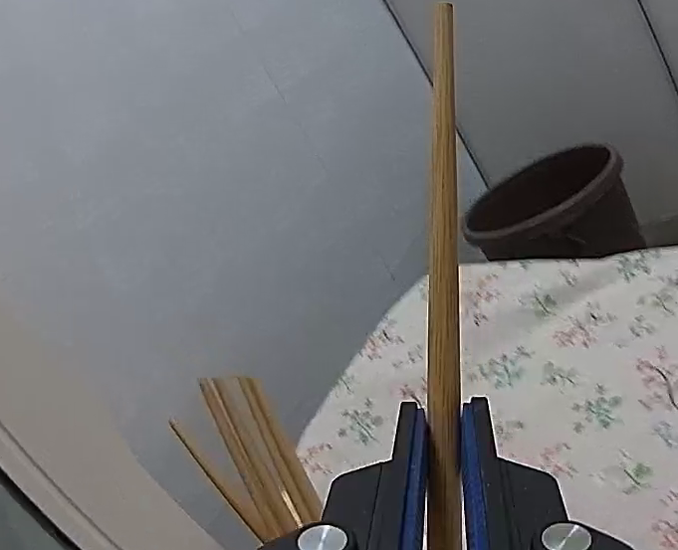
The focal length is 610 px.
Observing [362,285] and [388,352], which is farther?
[362,285]

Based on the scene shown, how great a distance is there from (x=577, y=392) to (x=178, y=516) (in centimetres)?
31.2

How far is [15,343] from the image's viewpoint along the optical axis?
1.215 ft

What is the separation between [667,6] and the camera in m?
0.760

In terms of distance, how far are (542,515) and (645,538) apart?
26.6cm

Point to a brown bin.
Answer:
(554,201)

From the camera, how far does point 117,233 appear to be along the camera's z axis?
23.20 inches

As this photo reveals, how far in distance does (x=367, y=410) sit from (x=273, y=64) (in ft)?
1.613

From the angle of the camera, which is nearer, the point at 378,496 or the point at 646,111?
the point at 378,496

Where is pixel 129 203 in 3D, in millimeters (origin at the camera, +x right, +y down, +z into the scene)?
(-216, -72, 603)

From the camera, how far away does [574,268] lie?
0.529 m

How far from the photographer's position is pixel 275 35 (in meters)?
0.797

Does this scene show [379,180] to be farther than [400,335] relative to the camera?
Yes

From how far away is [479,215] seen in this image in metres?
0.921

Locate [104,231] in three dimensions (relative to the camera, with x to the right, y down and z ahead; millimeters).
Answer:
(-234, -42, 577)

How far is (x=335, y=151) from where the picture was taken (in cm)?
84.3

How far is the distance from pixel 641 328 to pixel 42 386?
0.437 meters

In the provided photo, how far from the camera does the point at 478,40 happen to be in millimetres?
957
